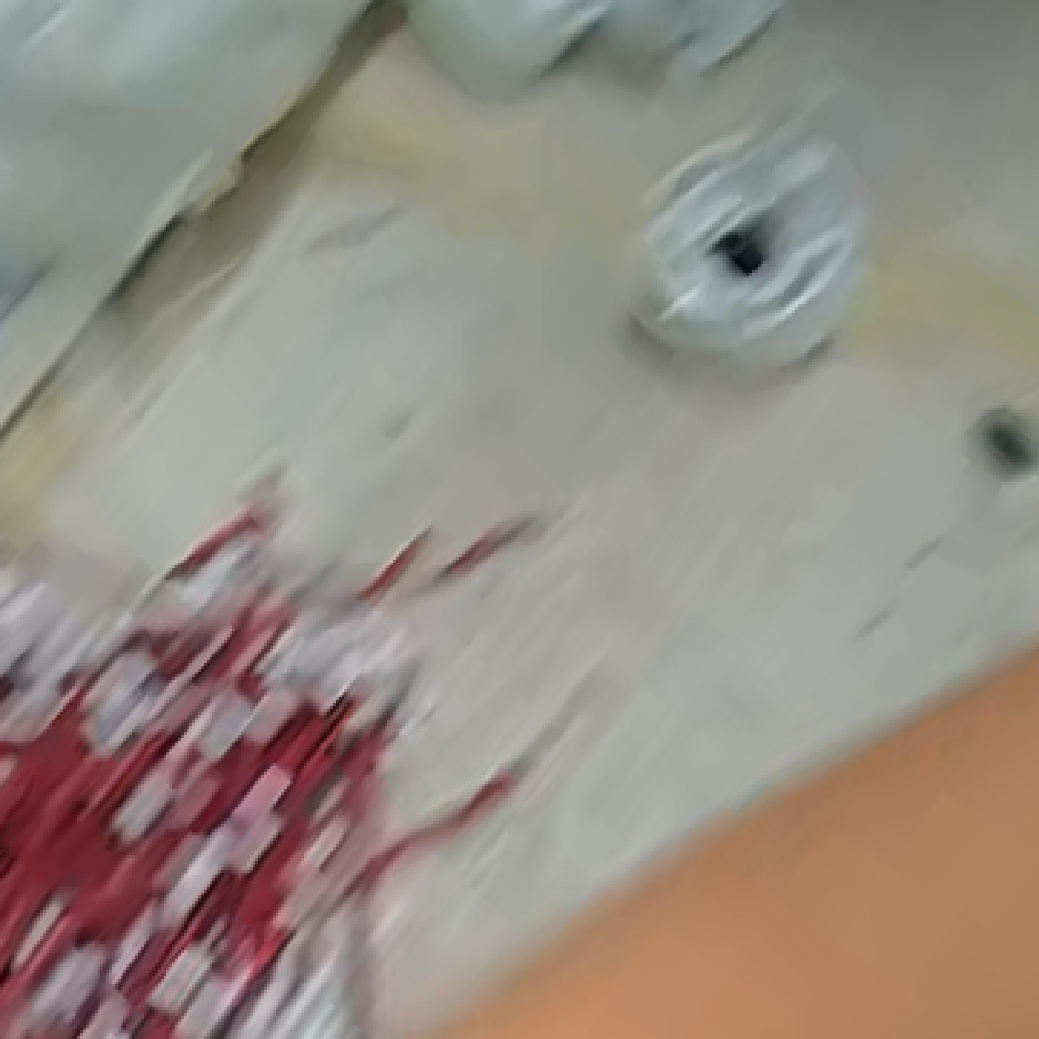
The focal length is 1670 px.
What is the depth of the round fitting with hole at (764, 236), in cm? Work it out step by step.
Opposite edges: (751, 132), (751, 373)
Actual span: about 6.2 cm
Apparent span = 373 - 132 = 241 px
Distance = focal length * actual span / apparent span = 1670 * 6.2 / 241 = 43.0 cm
